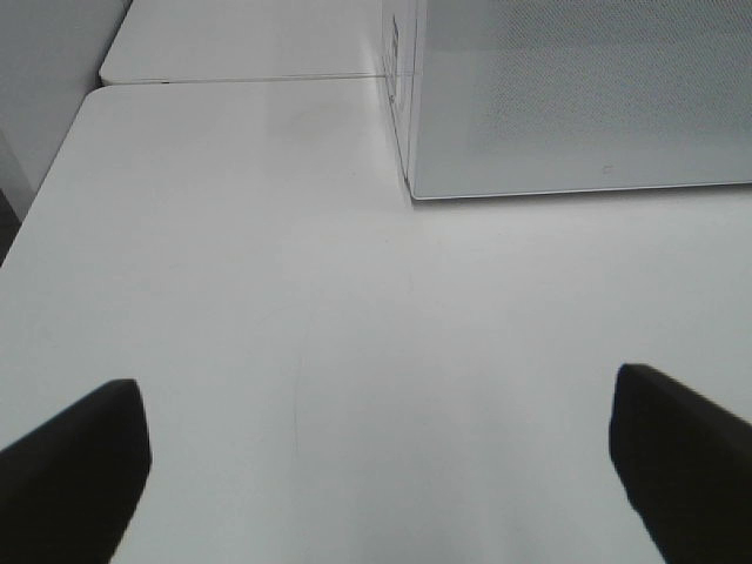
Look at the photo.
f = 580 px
Question: How far off is the microwave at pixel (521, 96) from the hand's fingertips? Answer in cm.
Answer: 40.3

